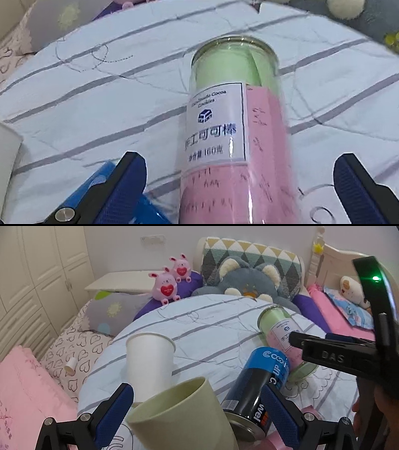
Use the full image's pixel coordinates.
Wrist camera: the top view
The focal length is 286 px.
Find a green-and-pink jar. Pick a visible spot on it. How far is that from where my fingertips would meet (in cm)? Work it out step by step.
Where the fingertips would meet: pixel (241, 161), depth ≈ 12.9 cm
Green-and-pink jar: pixel (239, 136), depth ≈ 14.2 cm
Forward = object depth − fingertip depth = 14.2 − 12.9 = 1.3 cm
Right of the fingertips ≈ -0.1 cm
Down from the fingertips ≈ -1.0 cm
Total distance = √(forward² + right² + down²) = √(1.3² + (-0.1)² + (-1.0)²) = 1.6 cm
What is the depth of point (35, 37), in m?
0.927
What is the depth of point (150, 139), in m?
0.215
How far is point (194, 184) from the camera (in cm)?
13.3
